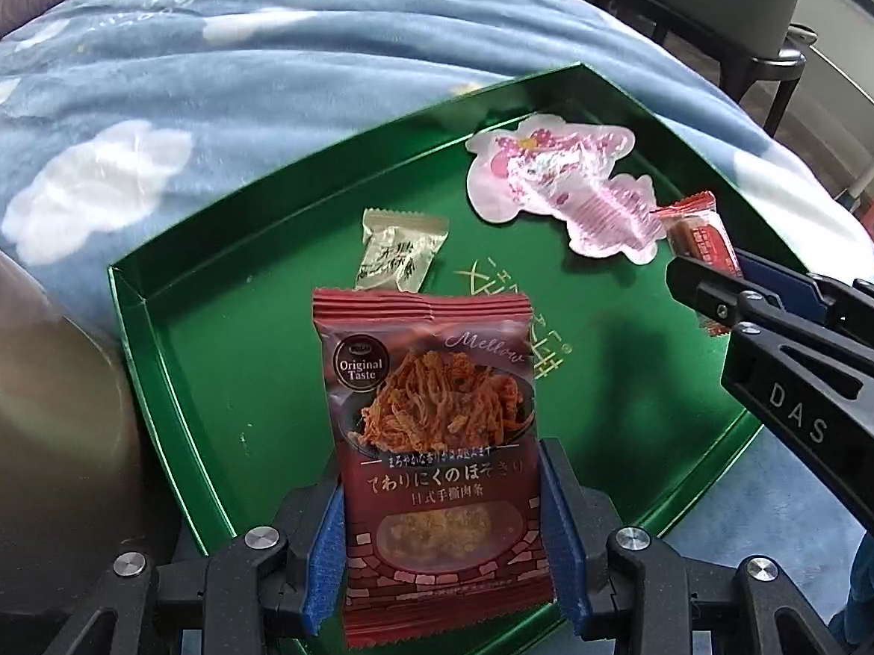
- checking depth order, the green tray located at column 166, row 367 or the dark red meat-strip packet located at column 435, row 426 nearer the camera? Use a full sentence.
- For the green tray located at column 166, row 367 versus the dark red meat-strip packet located at column 435, row 426, closer to the camera is the dark red meat-strip packet.
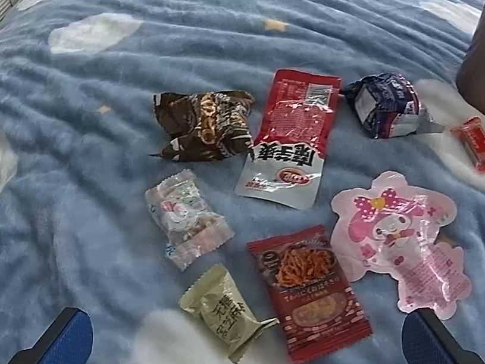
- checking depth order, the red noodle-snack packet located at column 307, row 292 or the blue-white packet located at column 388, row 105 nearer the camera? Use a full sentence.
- For the red noodle-snack packet located at column 307, row 292 versus the blue-white packet located at column 388, row 105, closer to the camera is the red noodle-snack packet.
